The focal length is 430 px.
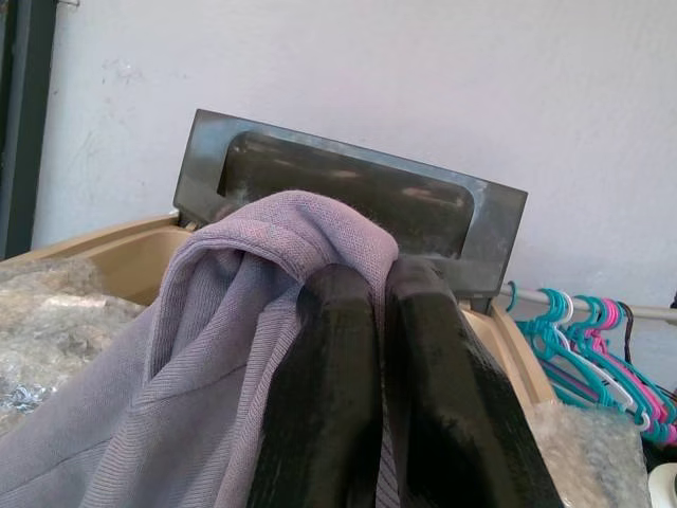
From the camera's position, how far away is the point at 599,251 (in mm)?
610

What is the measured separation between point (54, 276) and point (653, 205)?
0.709 metres

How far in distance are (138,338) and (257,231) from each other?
0.044 metres

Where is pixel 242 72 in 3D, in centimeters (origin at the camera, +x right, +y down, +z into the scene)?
(-14.9, -27.1, 66.6)

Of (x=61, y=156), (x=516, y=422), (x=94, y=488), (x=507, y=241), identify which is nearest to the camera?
(x=516, y=422)

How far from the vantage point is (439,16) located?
59.9 cm

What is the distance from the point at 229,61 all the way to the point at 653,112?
61.4 centimetres

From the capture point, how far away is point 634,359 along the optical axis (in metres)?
0.618

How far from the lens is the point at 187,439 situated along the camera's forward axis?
0.095 m

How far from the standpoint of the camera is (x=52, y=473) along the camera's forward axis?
0.374 feet

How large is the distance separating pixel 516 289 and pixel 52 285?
489 mm

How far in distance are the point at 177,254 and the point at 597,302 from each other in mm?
585

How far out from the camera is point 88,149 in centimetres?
74.2

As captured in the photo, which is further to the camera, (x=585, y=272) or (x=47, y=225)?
(x=47, y=225)

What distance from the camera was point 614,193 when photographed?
23.81 inches

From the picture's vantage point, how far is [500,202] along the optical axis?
18.84 inches

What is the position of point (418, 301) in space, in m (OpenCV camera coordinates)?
(0.014, 0.009, 0.074)

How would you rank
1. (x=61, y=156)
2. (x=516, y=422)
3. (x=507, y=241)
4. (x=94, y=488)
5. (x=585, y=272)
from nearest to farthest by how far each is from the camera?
1. (x=516, y=422)
2. (x=94, y=488)
3. (x=507, y=241)
4. (x=585, y=272)
5. (x=61, y=156)

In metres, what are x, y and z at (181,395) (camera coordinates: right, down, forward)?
(-0.035, 0.032, 0.094)

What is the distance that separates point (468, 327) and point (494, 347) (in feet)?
1.324

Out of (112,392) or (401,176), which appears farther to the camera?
(401,176)

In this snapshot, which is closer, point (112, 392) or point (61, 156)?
point (112, 392)

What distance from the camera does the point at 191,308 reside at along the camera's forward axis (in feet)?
0.334
